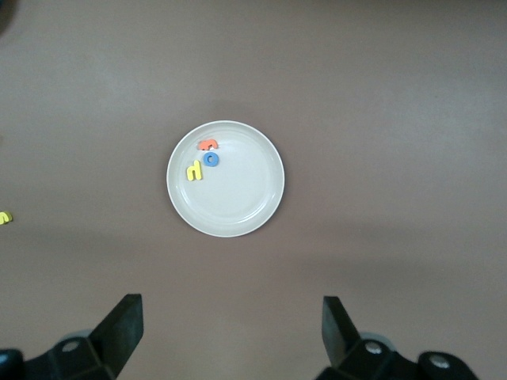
* **the plate at (234,197) alignment move from the gripper's centerline:** left: 22 mm, up: 5 mm
* **fingertip plane to the plate at (234,197):** 382 mm
